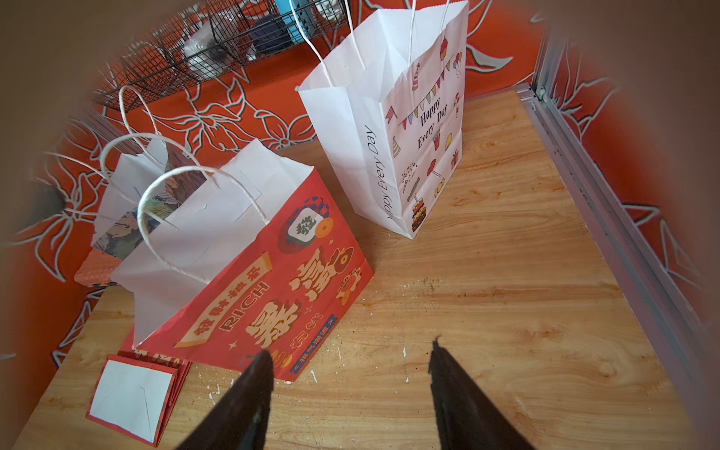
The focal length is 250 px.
Question: Is the bag seen at (383, 158) located on the left relative to the gripper in this image? Answer yes or no.
Answer: No

Question: Find the depth of the bag seen at (383, 158). [cm] Digits only.
Answer: 33.5

Question: How far above or below the gripper's pointing line is the bag seen at (383, 158) in the wrist camera image (cm)? Digits only. Use signs: + is up.
Answer: +0.6

